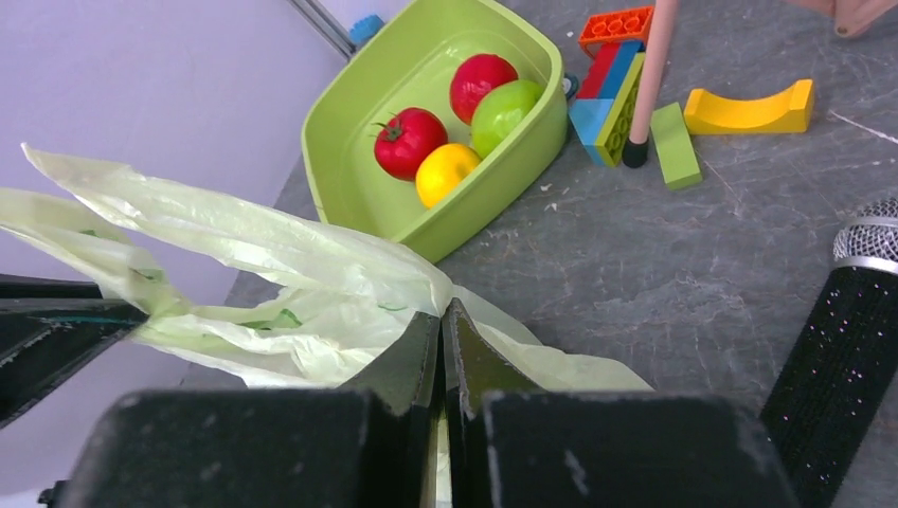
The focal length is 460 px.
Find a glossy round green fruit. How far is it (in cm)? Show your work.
Position in the image: (506, 105)
Edges: (472, 142), (529, 80)
Size in pixels = √((529 - 472)² + (142 - 80)²) = 84 px
Physical size ≈ 7.2 cm
Depth = focal length · physical size / size in pixels = 460 · 7.2 / 84 = 39.4 cm
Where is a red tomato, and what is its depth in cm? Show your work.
Position in the image: (413, 134)
Edges: (382, 168), (430, 112)
Size in pixels = √((430 - 382)² + (168 - 112)²) = 74 px
Physical size ≈ 7.9 cm
Depth = focal length · physical size / size in pixels = 460 · 7.9 / 74 = 49.1 cm
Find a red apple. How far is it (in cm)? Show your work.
Position in the image: (484, 73)
Edges: (451, 107), (503, 58)
Size in pixels = √((503 - 451)² + (107 - 58)²) = 71 px
Physical size ≈ 6.9 cm
Depth = focal length · physical size / size in pixels = 460 · 6.9 / 71 = 44.7 cm
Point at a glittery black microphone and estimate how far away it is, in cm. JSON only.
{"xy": [837, 375], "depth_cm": 21.9}
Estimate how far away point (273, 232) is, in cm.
14.1
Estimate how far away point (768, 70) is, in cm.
34.7
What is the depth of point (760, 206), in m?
0.307
